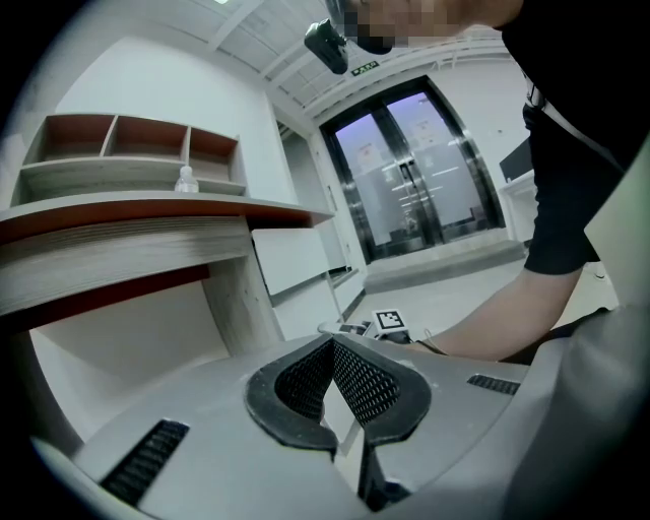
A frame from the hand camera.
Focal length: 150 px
- the spot at <284, 271> z-depth: 11.4 in
- distance from camera to the spot at <382, 170>: 76.9 in
- the spot at <244, 263> vs the spot at <353, 389> farther: the spot at <244, 263>
- the spot at <255, 155>/the spot at <467, 241> closer to camera: the spot at <255, 155>
- the spot at <436, 238> z-depth: 69.7 in
- distance from the spot at <244, 263> to the spot at <353, 389>: 10.2 in
